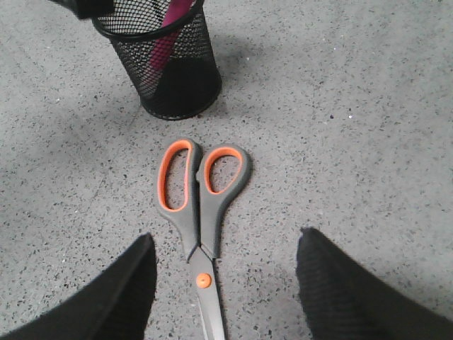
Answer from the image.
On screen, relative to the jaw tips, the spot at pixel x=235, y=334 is lower.
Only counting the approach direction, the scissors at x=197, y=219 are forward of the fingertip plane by 12.7 centimeters.
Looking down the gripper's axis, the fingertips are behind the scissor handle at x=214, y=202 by 13.4 centimeters.
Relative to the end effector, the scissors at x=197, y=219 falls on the left.
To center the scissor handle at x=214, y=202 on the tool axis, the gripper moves 0.9 centimeters to the left and 4.8 centimeters down.
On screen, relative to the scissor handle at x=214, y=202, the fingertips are lower.
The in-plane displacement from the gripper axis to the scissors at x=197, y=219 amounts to 2.3 centimeters to the left and 5.9 centimeters down.
